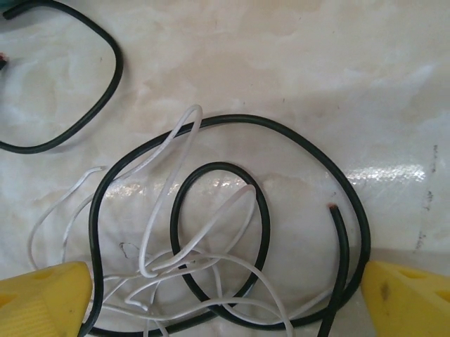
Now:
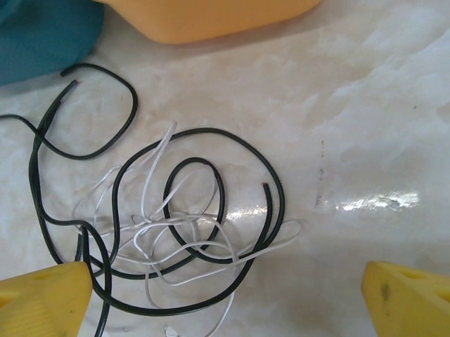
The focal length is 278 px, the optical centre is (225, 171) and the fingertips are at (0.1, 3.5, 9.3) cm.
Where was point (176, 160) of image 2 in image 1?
[190, 164]
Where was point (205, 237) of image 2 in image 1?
[236, 286]
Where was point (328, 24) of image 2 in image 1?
out of view
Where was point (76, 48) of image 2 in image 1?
out of view
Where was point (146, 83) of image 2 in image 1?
[139, 34]
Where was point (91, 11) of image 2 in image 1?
out of view
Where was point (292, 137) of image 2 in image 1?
[383, 137]
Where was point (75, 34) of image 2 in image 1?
out of view
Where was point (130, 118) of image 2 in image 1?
[109, 90]
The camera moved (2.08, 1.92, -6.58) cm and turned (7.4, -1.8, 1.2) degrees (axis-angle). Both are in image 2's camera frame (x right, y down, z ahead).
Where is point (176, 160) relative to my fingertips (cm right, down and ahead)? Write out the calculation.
In image 1: (190, 164)
Lens distortion: small
With the camera's turn undone = (190, 164) rotated by (-7.4, 1.8, -1.2) degrees = (199, 201)
Shift in y = 201 − 160 = 41 px
Pixels from centre = 201 − 171 = 30 px
Depth = (focal length × move down − pixels from centre × move ahead) ÷ shift = (278 × 1.92 − 30 × (-6.58)) ÷ 41 = (533.76 − (-197.4)) ÷ 41 = 731.16 ÷ 41 = 17.8 cm
Right of the camera = (x − centre x) × depth ÷ focal length = (176 − 225) × 17.8 ÷ 278 = -3.1 cm
Down from the camera = (y − centre y) × depth ÷ focal length = (160 − 171) × 17.8 ÷ 278 = -0.7 cm
From the fingertips = (right, down, depth) − fingertips = (-3.1, -0.7, 17.8) − (0.1, 3.5, 9.3) = (-3.2, -4.2, 8.5) cm
Would closing now pinch that exact spot? no
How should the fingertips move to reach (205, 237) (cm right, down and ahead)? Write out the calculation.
In image 1: (236, 286)
Lens distortion: small
With the camera's turn undone = (236, 286) rotated by (-7.4, 1.8, -1.2) degrees = (249, 331)
Shift in y = 331 − 237 = 94 px
Pixels from centre = 331 − 171 = 160 px
Depth = (focal length × move down − pixels from centre × move ahead) ÷ shift = (278 × 1.92 − 160 × (-6.58)) ÷ 94 = (533.76 − (-1052.8)) ÷ 94 = 1586.56 ÷ 94 = 16.9 cm
Right of the camera = (x − centre x) × depth ÷ focal length = (205 − 225) × 16.9 ÷ 278 = -1.2 cm
Down from the camera = (y − centre y) × depth ÷ focal length = (237 − 171) × 16.9 ÷ 278 = 4.0 cm
From the fingertips = (right, down, depth) − fingertips = (-1.2, 4.0, 16.9) − (0.1, 3.5, 9.3) = (-1.3, 0.5, 7.6) cm
Would closing now pinch that exact spot? no
